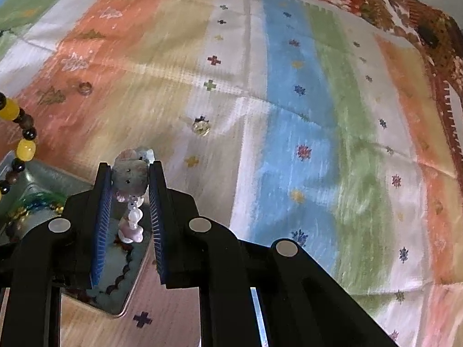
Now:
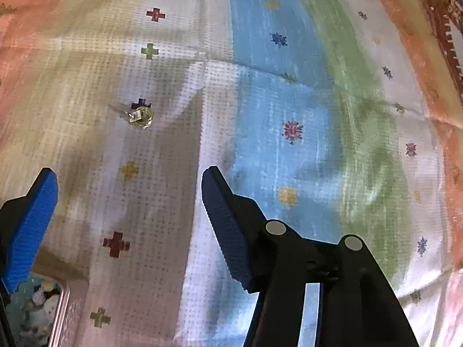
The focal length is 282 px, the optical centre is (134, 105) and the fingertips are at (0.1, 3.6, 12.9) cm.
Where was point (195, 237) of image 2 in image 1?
[235, 208]
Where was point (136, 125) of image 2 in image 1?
[198, 133]
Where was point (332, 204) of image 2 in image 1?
[330, 208]
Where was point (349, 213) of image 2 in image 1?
[342, 217]
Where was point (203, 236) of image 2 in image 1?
[240, 209]
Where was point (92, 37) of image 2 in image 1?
[168, 69]
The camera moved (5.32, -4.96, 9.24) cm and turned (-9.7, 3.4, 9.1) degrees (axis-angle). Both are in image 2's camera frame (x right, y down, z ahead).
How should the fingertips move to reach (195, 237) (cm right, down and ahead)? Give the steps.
Match in image 1: (235, 208)
Lens distortion: large, but it mostly cancels out here
Without the rotation = (235, 208) rotated by (9.7, -3.4, -9.1) degrees = (223, 141)
Parallax in y = 141 - 237 = -96 px
Pixels from centre = 141 - 105 = 36 px
Depth = (focal length * move down - pixels from centre * move ahead) / parallax = (282 * (-4.96) - 36 * 9.24) / (-96) = (-1398.72 - 332.64) / (-96) = -1731.36 / (-96) = 18.0 cm
Right of the camera ~ 4.3 cm
Down from the camera ~ 9.3 cm
Offset = (right, down, depth) - fingertips = (4.3, 9.3, 18.0) - (0.1, 3.6, 12.9) = (4.2, 5.7, 5.1) cm
Between the fingers? no
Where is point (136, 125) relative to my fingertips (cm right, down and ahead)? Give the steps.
Match in image 1: (198, 133)
Lens distortion: small
Without the rotation = (198, 133) rotated by (9.7, -3.4, -9.1) degrees = (180, 76)
Parallax in y = 76 - 125 = -49 px
Pixels from centre = 76 - 105 = -29 px
Depth = (focal length * move down - pixels from centre * move ahead) / parallax = (282 * (-4.96) - (-29) * 9.24) / (-49) = (-1398.72 - (-267.96)) / (-49) = -1130.76 / (-49) = 23.1 cm
Right of the camera = (x - centre x) * depth / focal length = (136 - 134) * 23.1 / 282 = 0.2 cm
Down from the camera = (y - centre y) * depth / focal length = (125 - 105) * 23.1 / 282 = 1.6 cm
Offset = (right, down, depth) - fingertips = (0.2, 1.6, 23.1) - (0.1, 3.6, 12.9) = (0.1, -2.0, 10.2) cm
Between the fingers? no
